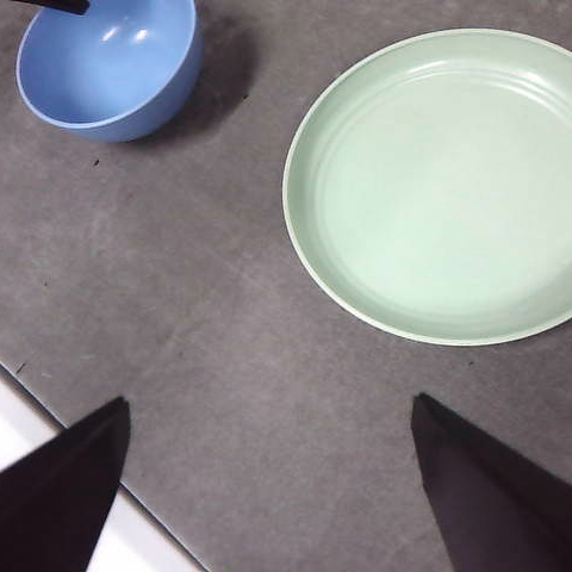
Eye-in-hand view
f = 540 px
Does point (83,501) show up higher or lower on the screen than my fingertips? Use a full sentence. Point (83,501) is lower in the photo.
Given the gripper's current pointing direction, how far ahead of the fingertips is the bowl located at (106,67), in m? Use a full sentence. Depth-wise, along the approach, the bowl lies in front of the fingers by 0.352 m.
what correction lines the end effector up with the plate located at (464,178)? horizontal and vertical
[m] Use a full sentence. The horizontal and vertical correction to target the plate is 0.119 m right and 0.013 m up.
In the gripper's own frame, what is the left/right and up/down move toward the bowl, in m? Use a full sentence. To face the bowl head-on, the hand should translate 0.129 m left and 0.078 m up.
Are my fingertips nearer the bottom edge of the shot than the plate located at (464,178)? Yes.
